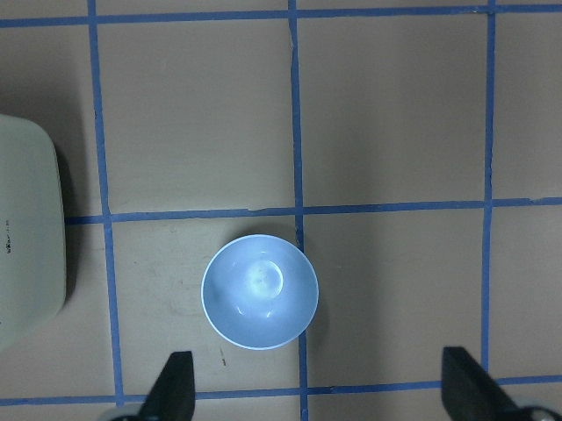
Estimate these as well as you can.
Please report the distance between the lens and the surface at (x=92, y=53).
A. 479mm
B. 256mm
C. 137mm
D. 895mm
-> A
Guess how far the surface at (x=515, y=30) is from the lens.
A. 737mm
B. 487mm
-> B
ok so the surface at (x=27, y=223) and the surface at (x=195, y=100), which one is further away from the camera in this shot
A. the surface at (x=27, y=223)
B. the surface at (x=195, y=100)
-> B
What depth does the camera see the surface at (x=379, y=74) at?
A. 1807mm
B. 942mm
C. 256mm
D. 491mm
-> D
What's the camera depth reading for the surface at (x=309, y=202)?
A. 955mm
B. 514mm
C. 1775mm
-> B
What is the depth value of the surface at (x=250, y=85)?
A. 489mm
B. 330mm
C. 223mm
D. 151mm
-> A
